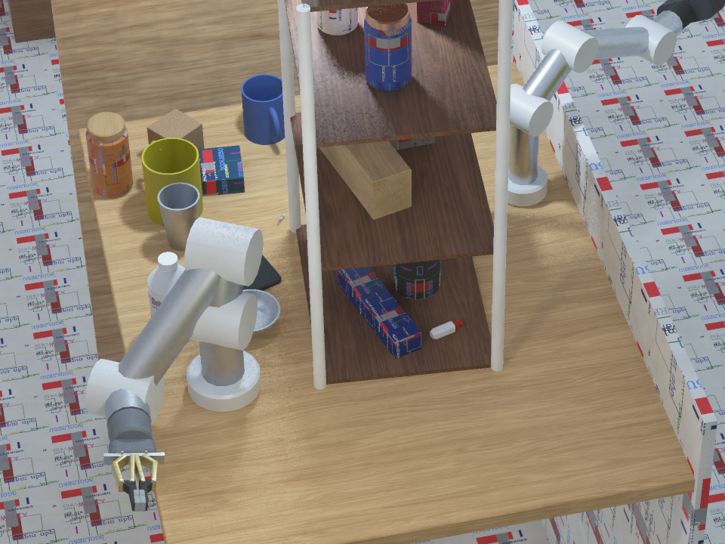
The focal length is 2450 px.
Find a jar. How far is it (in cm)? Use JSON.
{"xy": [387, 47], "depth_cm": 341.1}
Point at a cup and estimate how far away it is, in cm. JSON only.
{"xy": [178, 212], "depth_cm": 387.3}
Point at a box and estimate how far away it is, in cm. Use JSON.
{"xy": [221, 171], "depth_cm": 403.4}
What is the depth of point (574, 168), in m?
3.980
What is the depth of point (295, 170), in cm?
388.0
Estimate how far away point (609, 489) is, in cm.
354.9
